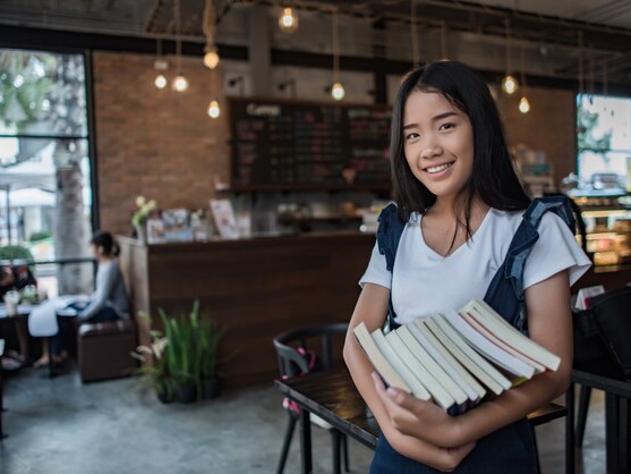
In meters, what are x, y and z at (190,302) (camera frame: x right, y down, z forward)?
(-0.95, 0.50, 4.73)

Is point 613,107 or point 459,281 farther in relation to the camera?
point 613,107

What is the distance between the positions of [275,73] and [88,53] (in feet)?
7.04

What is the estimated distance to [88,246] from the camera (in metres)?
6.60

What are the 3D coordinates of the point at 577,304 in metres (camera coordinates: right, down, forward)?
(1.17, 0.30, 2.74)

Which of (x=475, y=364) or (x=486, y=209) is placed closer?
(x=475, y=364)

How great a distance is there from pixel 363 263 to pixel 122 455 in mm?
2530

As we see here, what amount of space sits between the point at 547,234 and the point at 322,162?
6483mm

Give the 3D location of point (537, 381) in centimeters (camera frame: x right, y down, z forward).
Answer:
(35, 23, 96)

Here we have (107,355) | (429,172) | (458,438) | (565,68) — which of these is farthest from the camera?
(565,68)

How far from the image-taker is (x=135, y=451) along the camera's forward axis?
3.57 m

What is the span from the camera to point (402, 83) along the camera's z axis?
3.78 ft

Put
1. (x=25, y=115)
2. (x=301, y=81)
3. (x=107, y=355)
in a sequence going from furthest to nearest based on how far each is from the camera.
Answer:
(x=301, y=81)
(x=25, y=115)
(x=107, y=355)

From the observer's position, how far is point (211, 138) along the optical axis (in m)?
7.00

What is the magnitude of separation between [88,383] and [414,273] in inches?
179

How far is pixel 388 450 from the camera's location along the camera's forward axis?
1.13 metres

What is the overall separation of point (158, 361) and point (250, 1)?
10.5 feet

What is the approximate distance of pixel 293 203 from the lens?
7.55 m

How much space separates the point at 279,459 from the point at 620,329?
6.48 ft

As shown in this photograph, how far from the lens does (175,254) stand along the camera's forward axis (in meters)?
4.68

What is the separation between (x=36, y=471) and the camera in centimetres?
337

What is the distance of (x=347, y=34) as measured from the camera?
25.4 ft
